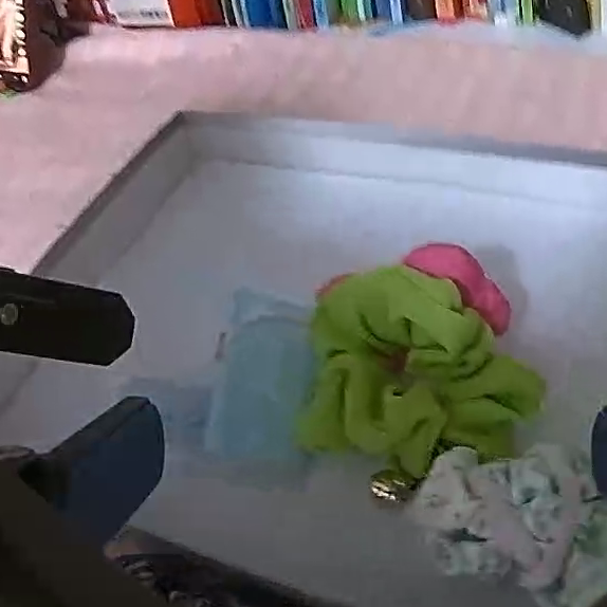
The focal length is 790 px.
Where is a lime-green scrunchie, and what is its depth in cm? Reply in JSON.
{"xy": [414, 379], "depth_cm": 26.0}
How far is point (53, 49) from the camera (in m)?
0.573
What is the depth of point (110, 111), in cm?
50.1
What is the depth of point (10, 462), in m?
0.085
